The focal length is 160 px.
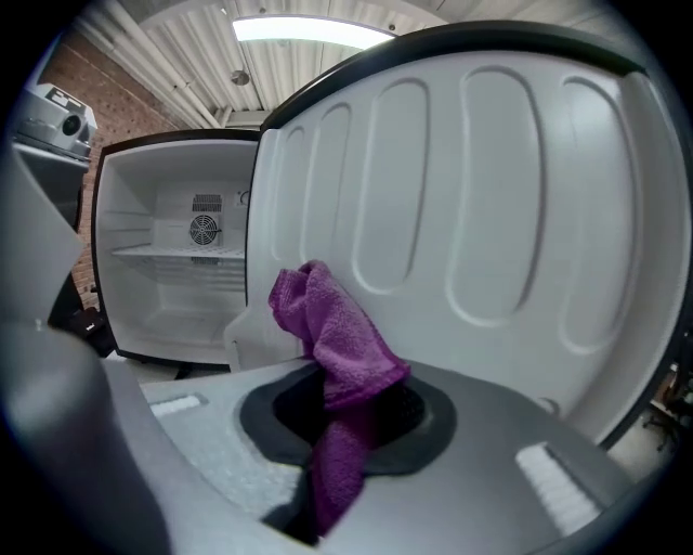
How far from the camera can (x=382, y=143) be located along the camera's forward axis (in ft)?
0.279

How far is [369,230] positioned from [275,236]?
11.9 centimetres

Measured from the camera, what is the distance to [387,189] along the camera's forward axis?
0.088 m

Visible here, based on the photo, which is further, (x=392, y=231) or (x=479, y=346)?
(x=392, y=231)

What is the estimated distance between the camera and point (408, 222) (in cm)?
8.2

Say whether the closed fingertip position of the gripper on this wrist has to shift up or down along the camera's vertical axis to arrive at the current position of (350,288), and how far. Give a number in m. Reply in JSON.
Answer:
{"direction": "up", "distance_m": 0.043}

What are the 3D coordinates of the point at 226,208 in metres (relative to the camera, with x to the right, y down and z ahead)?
(-0.328, -0.173, 0.356)

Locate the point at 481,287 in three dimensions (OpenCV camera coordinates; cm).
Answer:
(5.8, 0.6, 6.3)

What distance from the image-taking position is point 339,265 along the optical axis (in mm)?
115

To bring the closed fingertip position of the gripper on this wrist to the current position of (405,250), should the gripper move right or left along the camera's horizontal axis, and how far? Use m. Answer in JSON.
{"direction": "right", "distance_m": 0.036}

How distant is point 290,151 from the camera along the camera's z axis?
14.4 cm

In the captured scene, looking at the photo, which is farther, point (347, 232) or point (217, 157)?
point (217, 157)

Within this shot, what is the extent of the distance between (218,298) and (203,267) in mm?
99

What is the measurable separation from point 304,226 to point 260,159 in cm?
11.2

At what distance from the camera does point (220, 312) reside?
1.333ft

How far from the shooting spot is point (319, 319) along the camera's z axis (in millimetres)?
98

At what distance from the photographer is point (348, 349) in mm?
84

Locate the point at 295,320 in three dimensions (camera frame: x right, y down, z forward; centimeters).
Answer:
(-4.0, 3.2, 11.0)

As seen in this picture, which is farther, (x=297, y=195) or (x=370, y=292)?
(x=297, y=195)

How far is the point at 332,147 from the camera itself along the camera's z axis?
110 millimetres

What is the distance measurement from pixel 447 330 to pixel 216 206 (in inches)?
20.79

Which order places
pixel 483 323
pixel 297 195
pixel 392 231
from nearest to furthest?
pixel 483 323, pixel 392 231, pixel 297 195

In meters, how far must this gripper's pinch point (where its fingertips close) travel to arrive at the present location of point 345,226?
0.086

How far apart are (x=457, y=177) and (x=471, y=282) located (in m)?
0.050

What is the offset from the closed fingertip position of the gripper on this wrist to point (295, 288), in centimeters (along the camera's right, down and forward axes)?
(-3.4, -4.3, 0.8)

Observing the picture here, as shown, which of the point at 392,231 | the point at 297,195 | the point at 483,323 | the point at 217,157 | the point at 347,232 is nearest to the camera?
the point at 483,323

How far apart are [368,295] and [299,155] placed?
0.146 m
